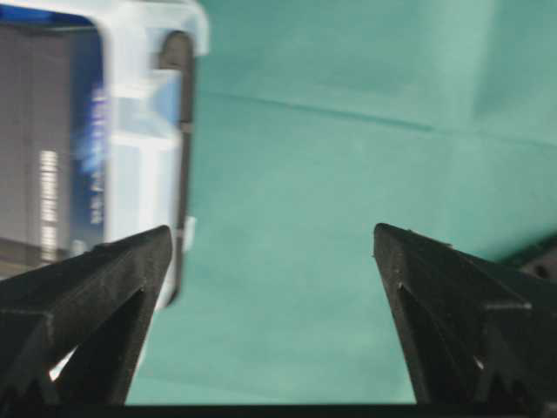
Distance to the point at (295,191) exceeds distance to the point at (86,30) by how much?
That's about 0.117 m.

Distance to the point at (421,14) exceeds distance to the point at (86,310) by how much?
That's about 0.249 m.

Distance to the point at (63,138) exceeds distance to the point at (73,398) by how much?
That's about 0.171 m.

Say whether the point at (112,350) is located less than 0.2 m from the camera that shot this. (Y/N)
Y

